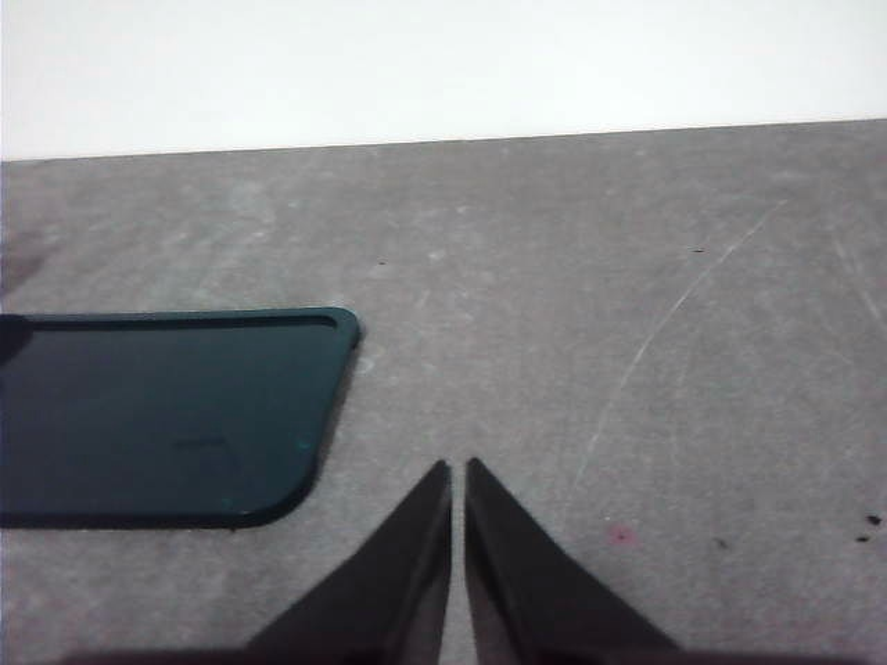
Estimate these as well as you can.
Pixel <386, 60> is 8.3 centimeters above the table.
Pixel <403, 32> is 10.8 centimeters above the table.
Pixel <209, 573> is 0.0 centimeters above the table.
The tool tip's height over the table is 11.5 centimeters.
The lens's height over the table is 20.8 centimeters.
